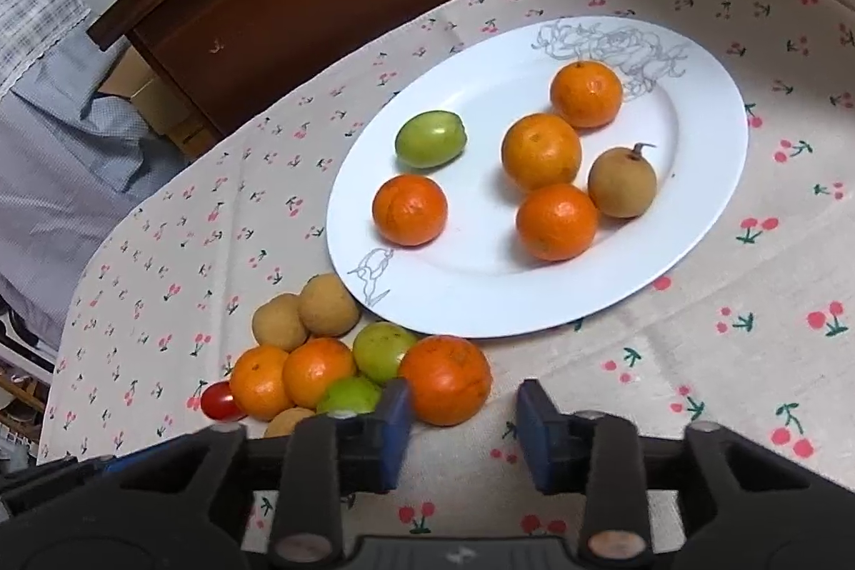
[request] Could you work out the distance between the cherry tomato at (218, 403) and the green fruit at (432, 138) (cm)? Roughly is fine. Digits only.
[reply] 16
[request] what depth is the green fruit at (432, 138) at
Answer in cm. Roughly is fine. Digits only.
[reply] 25
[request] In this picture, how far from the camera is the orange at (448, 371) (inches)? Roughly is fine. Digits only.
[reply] 7
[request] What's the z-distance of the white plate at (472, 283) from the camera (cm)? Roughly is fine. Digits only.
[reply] 21
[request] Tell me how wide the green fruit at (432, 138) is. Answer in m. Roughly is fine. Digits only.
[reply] 0.04
